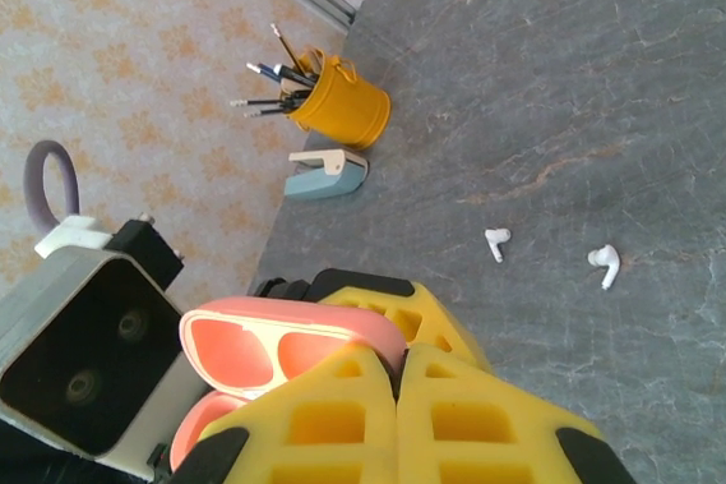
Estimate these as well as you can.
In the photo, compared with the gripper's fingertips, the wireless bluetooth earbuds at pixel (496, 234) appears higher.
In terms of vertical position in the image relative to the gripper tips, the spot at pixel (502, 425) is further down.
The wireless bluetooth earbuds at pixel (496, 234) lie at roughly 458 millimeters from the camera.
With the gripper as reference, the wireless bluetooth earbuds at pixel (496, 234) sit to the right.
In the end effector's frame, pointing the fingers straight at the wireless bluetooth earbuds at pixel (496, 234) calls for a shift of 88 millimeters to the right and 170 millimeters down.
